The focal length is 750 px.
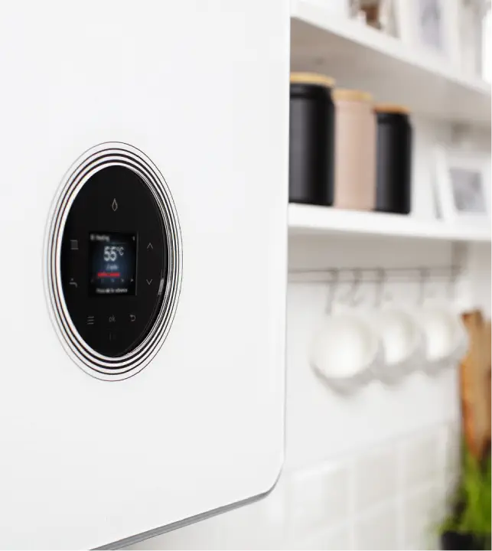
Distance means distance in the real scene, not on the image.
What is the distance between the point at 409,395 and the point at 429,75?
0.68m

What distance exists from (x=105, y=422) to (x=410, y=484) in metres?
1.17

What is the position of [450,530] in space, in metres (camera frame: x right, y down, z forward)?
(0.42, 0.52, 1.55)

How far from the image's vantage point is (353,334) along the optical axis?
4.30 ft

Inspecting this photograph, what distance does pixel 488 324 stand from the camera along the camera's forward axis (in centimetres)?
172

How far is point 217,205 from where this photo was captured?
602mm

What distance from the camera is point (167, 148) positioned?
554 mm

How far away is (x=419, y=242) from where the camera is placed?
1.57 meters

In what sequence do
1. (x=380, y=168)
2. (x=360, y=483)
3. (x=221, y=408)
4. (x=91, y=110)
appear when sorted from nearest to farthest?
(x=91, y=110)
(x=221, y=408)
(x=380, y=168)
(x=360, y=483)

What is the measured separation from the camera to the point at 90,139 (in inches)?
19.6

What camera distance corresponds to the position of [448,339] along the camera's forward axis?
1.53 metres

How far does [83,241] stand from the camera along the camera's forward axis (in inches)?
19.9

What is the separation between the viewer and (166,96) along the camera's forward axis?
1.81 ft

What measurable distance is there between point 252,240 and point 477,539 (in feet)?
3.74

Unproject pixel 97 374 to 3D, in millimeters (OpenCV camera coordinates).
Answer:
(-101, 67, 511)

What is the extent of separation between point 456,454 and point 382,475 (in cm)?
30

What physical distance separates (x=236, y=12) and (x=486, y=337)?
127cm

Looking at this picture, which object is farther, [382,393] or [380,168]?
[382,393]

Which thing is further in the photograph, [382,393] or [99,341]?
[382,393]

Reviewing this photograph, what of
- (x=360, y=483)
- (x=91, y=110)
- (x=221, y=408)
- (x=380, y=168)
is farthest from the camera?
(x=360, y=483)

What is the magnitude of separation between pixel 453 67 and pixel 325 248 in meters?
0.37

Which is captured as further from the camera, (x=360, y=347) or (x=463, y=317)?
(x=463, y=317)

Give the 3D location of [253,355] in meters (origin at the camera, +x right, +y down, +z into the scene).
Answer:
(0.01, 0.07, 0.65)
